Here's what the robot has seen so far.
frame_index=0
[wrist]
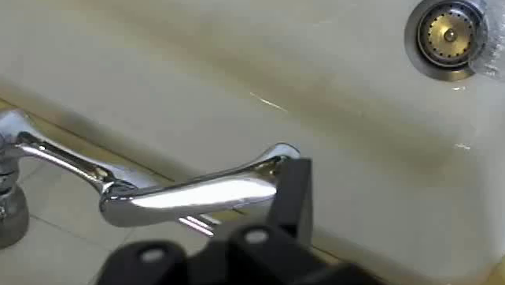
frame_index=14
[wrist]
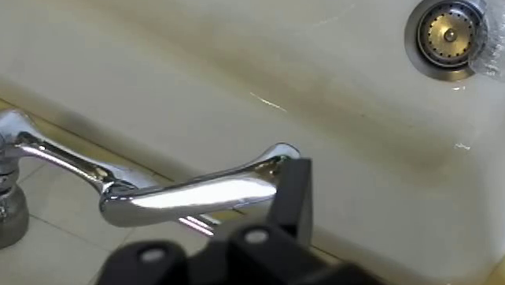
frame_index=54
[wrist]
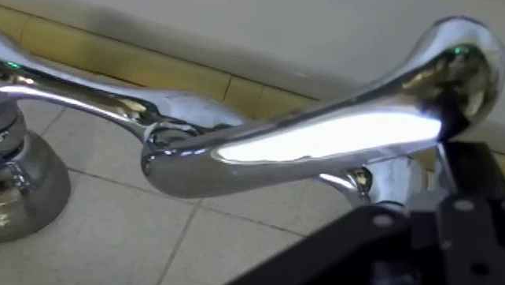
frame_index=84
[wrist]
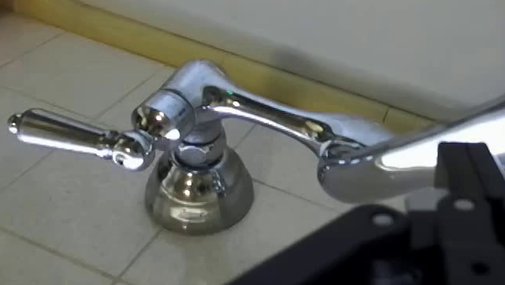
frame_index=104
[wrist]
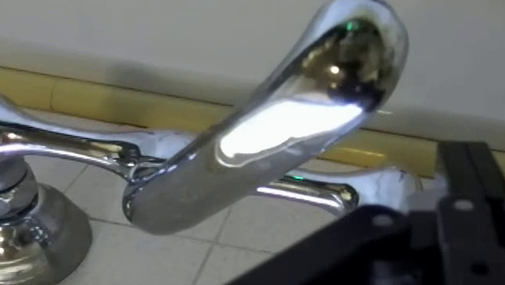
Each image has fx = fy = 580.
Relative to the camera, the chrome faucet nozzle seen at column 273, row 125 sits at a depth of 17.2 cm.
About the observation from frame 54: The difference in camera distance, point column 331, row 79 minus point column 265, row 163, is 22.4 cm.
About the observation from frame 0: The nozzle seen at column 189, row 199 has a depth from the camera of 40.5 cm.
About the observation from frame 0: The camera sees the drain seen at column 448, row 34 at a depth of 66.7 cm.
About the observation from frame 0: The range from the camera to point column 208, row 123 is 70.8 cm.
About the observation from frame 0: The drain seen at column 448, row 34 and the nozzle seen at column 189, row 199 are 41.6 cm apart.
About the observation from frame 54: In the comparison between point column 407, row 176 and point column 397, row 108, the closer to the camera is point column 397, row 108.
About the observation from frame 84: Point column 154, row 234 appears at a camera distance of 39.4 cm.
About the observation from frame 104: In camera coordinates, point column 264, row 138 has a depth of 17.7 cm.
